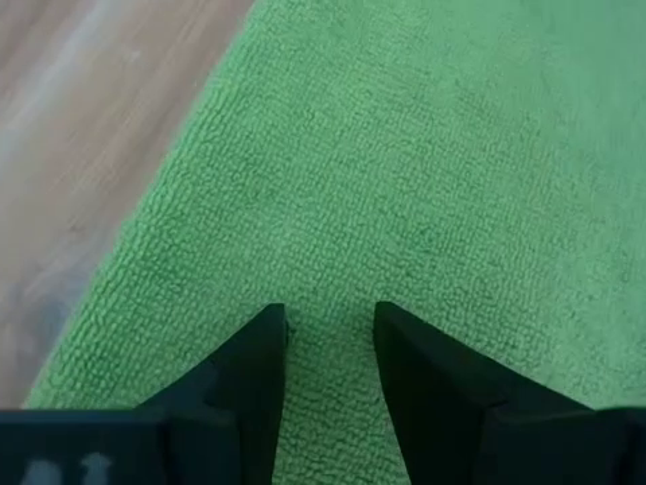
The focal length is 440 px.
What distance is point (318, 465) from the camera at?
A. 10.4 centimetres
B. 21.1 centimetres
=> A. 10.4 centimetres
Distance of point (354, 317) from the lens?
A. 21.7 centimetres
B. 11.6 centimetres
=> B. 11.6 centimetres
please estimate depth for point (38, 167)
A. 10.7 centimetres
B. 7.4 centimetres
=> A. 10.7 centimetres
Depth of point (578, 43) from the viewer?
A. 15.6 centimetres
B. 25.8 centimetres
=> A. 15.6 centimetres
